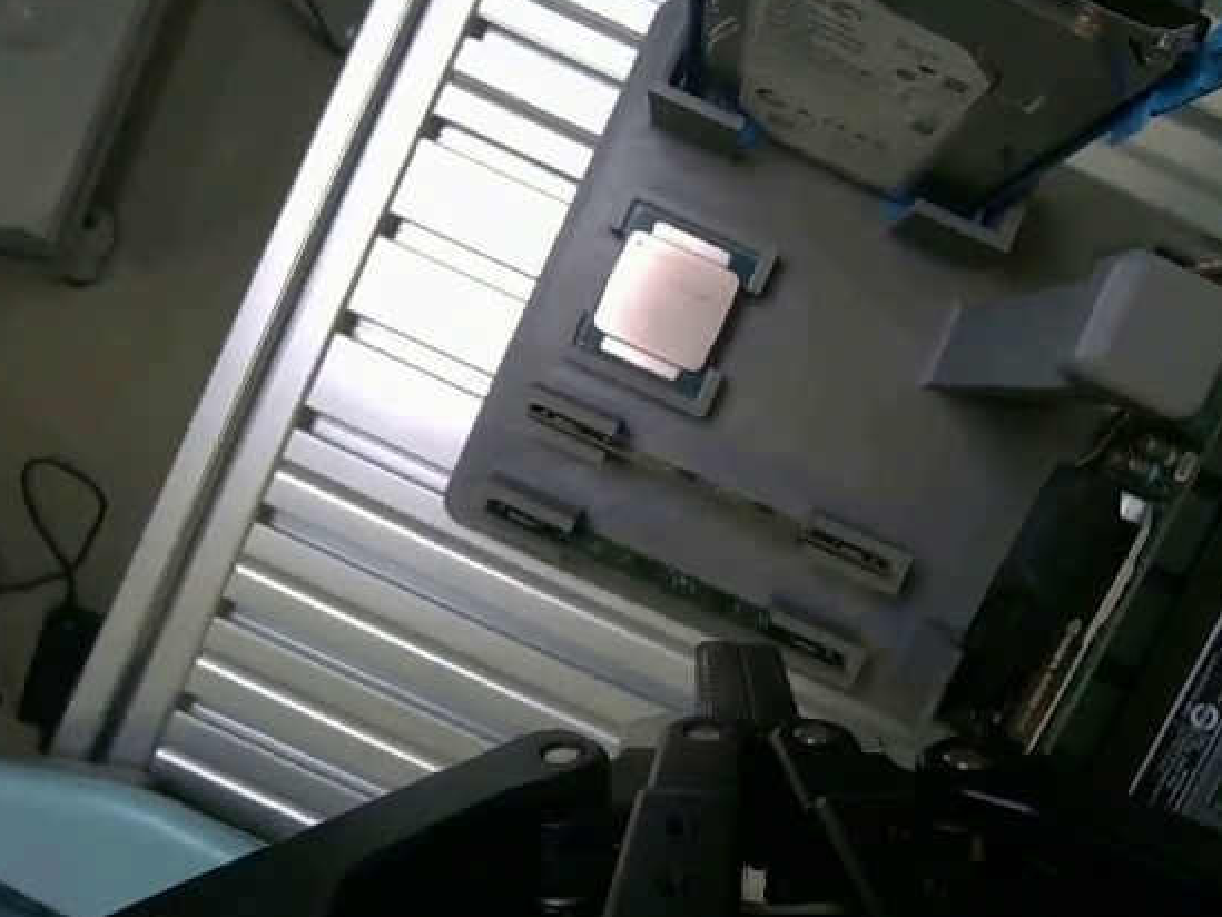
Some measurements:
estimated depth of the processor chip at pixel (673,288):
0.303 m
width (the processor chip at pixel (673,288)):
0.042 m
